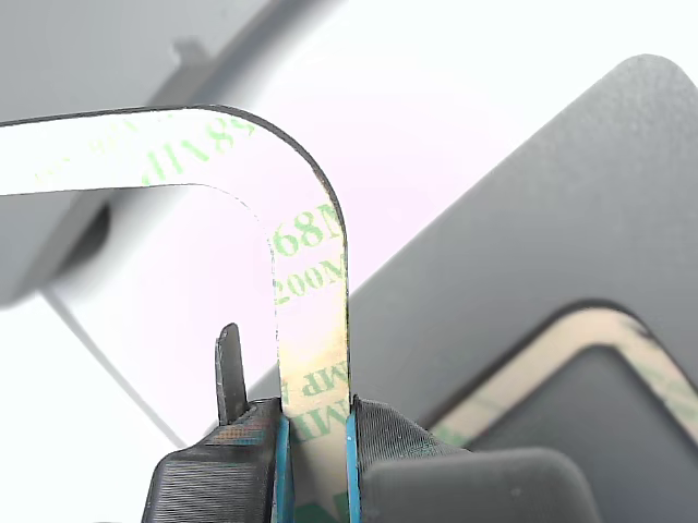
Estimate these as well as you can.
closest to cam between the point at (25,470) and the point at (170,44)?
The point at (170,44)
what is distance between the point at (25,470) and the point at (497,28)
31.0 centimetres
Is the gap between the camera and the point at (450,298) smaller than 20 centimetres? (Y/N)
N
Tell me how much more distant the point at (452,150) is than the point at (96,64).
3.7 centimetres
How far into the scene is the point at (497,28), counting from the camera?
23.3 centimetres
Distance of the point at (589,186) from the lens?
24.4 centimetres
